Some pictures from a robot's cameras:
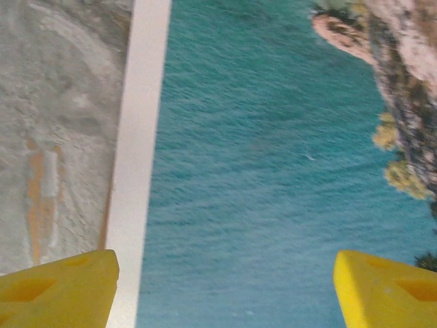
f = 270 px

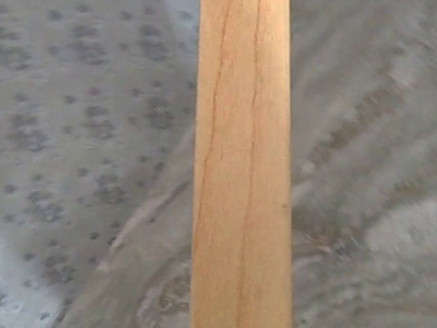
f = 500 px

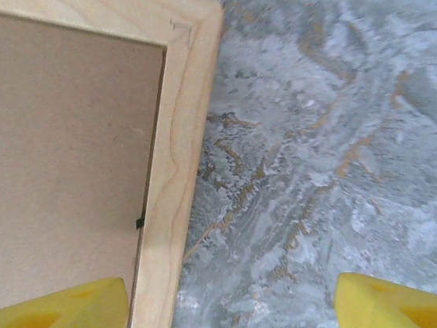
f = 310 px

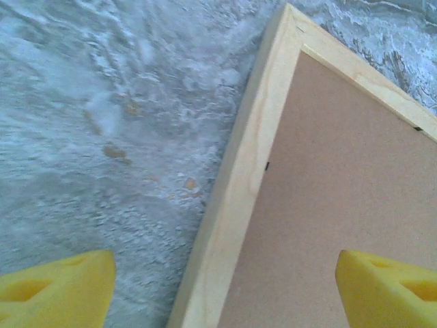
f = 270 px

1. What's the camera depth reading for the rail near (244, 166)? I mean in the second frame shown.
76 millimeters
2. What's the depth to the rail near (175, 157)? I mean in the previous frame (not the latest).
102 millimeters
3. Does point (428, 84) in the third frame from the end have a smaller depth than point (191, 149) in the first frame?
nope
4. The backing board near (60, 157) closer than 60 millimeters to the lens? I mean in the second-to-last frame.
nope
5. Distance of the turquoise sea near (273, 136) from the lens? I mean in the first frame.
143 millimeters
